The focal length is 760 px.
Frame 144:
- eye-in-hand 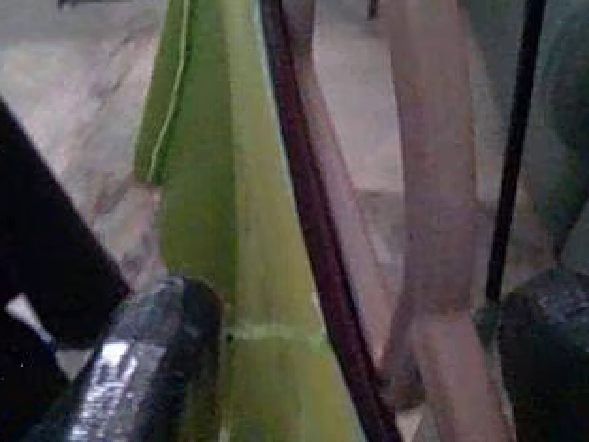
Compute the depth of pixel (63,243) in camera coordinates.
approximately 472 millimetres
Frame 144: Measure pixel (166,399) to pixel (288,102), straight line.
approximately 59 millimetres
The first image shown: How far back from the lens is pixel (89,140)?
approximately 1188 millimetres
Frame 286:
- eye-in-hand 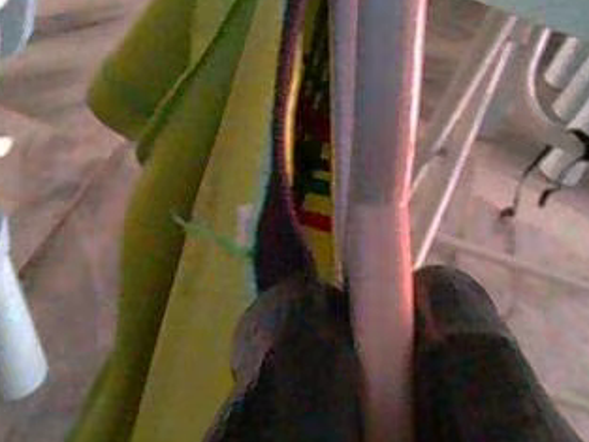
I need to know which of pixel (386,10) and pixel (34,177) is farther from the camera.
pixel (34,177)
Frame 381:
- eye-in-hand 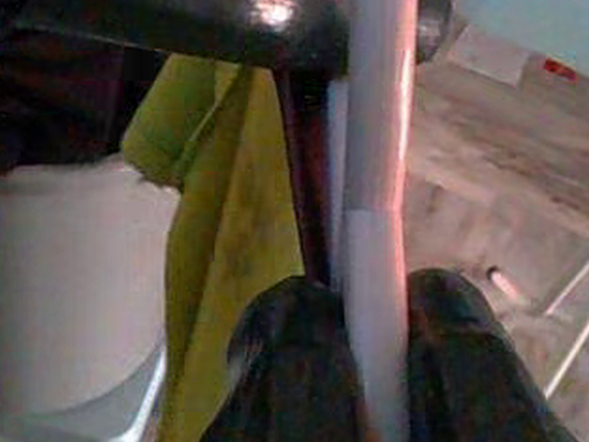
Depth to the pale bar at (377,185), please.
approximately 79 millimetres
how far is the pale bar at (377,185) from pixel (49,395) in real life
approximately 638 millimetres
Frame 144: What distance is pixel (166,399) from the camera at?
approximately 69 millimetres
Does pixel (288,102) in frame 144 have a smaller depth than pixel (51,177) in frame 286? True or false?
true
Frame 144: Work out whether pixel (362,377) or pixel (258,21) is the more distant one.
pixel (258,21)
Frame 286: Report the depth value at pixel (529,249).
approximately 1295 millimetres
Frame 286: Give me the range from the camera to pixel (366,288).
approximately 76 millimetres
